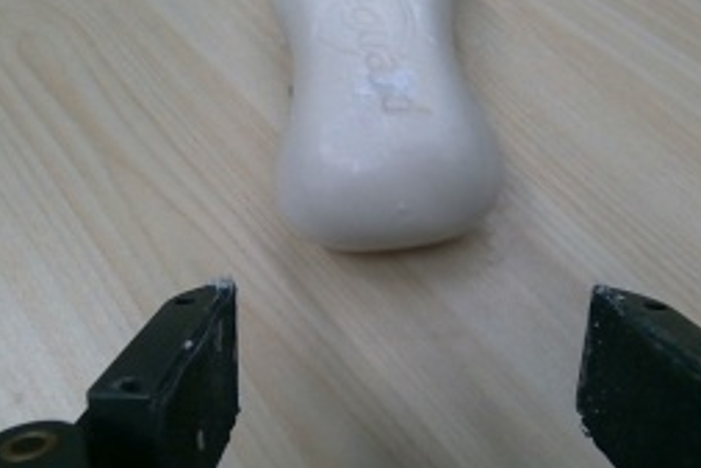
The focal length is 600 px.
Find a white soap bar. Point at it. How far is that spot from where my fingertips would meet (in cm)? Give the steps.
Where the fingertips would meet: pixel (398, 325), depth ≈ 11.2 cm
White soap bar: pixel (389, 162), depth ≈ 12.3 cm
Forward = object depth − fingertip depth = 12.3 − 11.2 = 1.1 cm
Right of the fingertips ≈ -0.1 cm
Down from the fingertips ≈ -3.3 cm
Total distance = √(forward² + right² + down²) = √(1.1² + (-0.1)² + (-3.3)²) = 3.5 cm
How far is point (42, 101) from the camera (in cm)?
16.9
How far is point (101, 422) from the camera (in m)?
0.07
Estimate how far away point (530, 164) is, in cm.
15.5
